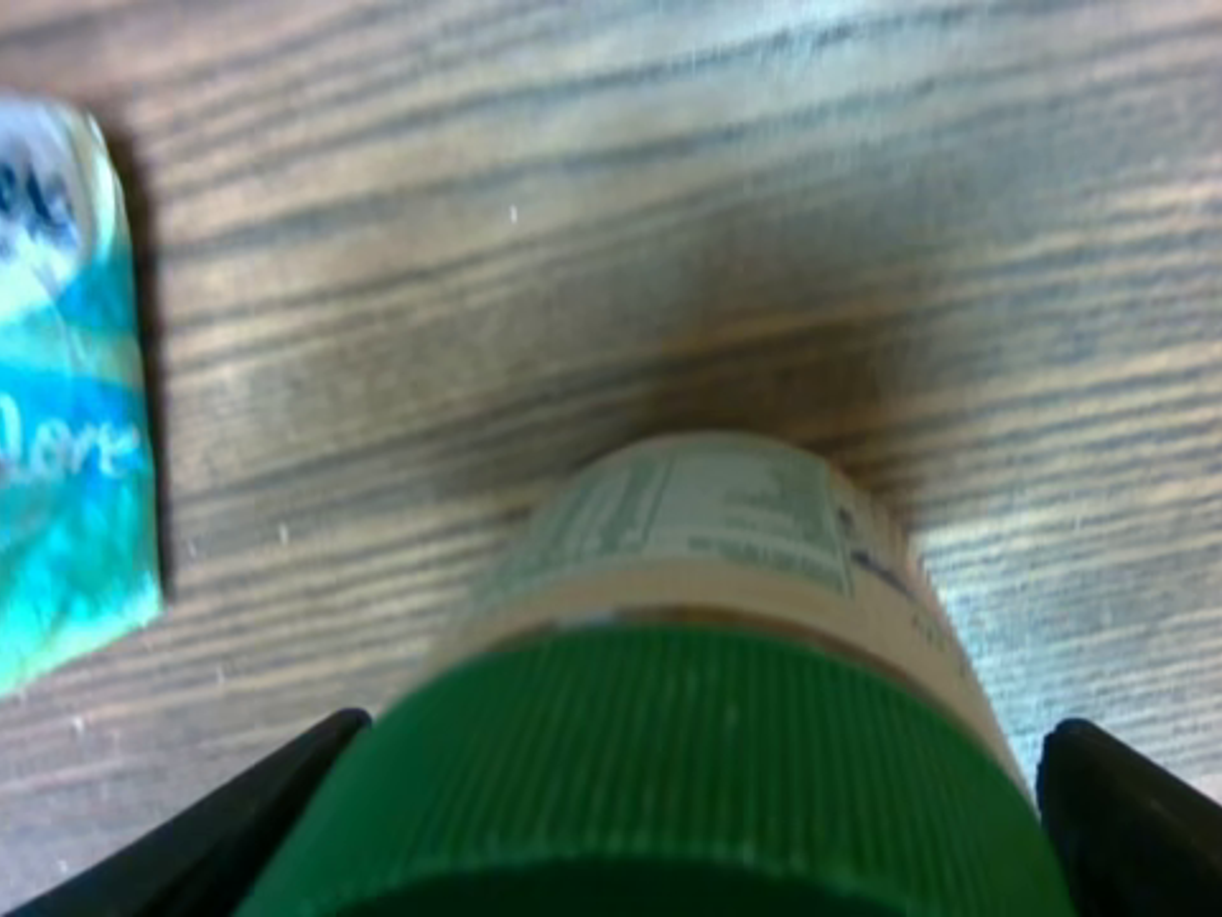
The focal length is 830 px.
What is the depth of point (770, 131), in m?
0.111
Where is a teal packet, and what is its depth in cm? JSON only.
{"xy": [44, 571], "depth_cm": 10.7}
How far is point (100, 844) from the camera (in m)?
0.146
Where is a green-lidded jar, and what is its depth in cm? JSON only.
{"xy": [790, 750], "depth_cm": 5.7}
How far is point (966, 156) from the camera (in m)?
0.111
